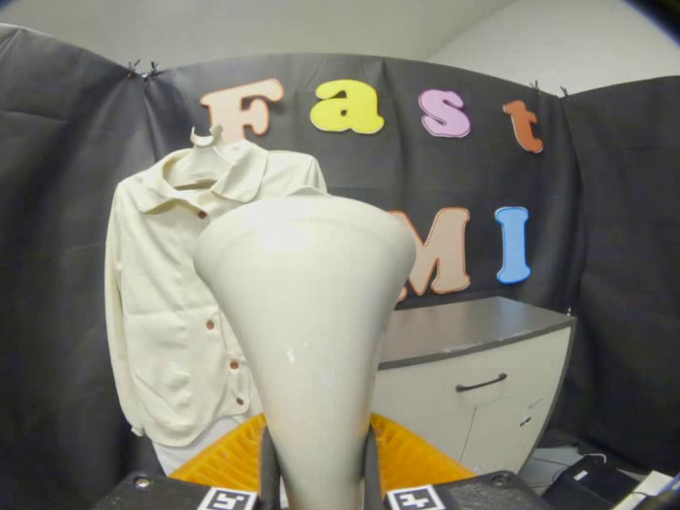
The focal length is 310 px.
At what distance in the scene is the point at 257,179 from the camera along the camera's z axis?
0.505 m

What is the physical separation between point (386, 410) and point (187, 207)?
53.0 cm

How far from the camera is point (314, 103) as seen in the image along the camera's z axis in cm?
89.2

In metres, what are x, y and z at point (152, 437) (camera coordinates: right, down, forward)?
(-0.371, 0.407, 0.436)

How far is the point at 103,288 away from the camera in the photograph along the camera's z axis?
2.012 ft

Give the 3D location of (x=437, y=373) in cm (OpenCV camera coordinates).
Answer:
(17.4, 23.3, 49.3)

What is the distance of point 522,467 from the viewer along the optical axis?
0.590 m

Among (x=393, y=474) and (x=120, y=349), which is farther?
(x=120, y=349)

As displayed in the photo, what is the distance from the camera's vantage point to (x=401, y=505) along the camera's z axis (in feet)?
0.177

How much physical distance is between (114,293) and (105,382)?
32.4 cm

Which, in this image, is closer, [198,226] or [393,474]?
[393,474]

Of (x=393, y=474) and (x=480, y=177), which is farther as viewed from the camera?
(x=480, y=177)

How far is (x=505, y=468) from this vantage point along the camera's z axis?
57.7 centimetres

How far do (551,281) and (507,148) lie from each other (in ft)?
1.999

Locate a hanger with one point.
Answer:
(202, 146)

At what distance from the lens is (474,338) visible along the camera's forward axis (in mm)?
535

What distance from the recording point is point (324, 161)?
0.908 m

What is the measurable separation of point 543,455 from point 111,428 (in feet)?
6.167
